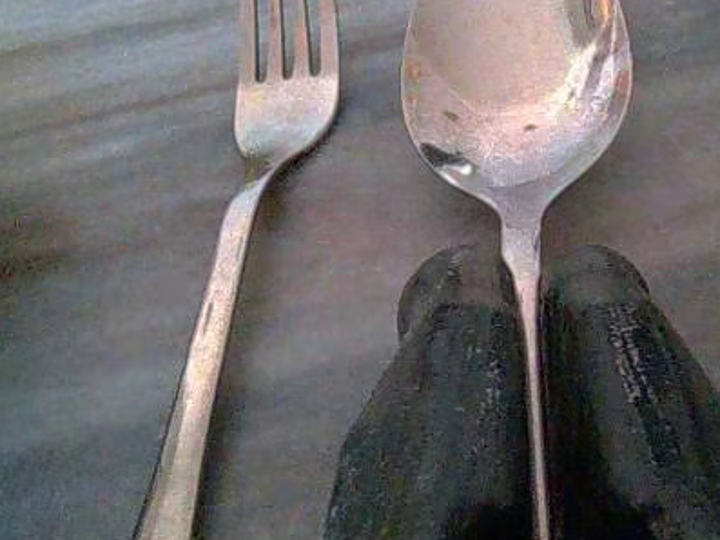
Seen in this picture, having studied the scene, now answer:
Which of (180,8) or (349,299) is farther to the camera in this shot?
(180,8)

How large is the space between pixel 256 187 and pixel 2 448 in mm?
54

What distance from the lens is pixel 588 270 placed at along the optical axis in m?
0.09

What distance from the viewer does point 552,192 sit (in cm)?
11.3

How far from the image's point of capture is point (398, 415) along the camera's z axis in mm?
67

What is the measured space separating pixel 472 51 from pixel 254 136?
4.3 cm

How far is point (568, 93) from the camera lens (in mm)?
119

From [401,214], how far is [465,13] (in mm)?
37

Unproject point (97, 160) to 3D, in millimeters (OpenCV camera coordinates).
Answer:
(-51, -21, 149)

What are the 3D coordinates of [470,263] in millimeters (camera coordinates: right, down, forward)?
(14, -1, 95)

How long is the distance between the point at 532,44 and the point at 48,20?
12.8cm

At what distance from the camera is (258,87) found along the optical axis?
5.82 inches

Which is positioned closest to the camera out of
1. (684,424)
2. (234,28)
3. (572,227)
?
(684,424)

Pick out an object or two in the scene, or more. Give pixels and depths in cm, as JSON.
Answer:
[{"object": "fork", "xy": [233, 263], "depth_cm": 12.1}, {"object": "spoon", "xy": [514, 37], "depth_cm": 12.2}]

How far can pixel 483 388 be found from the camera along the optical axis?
6.8 cm

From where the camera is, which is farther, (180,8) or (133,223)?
(180,8)

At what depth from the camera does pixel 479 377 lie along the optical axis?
69 mm

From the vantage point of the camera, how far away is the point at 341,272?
0.12 meters
